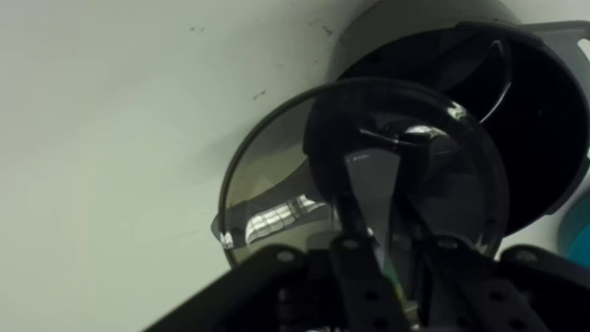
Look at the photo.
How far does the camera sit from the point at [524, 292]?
About 116 mm.
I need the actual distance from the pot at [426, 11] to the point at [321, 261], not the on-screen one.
About 132 mm.
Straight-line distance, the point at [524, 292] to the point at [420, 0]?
About 154 mm.
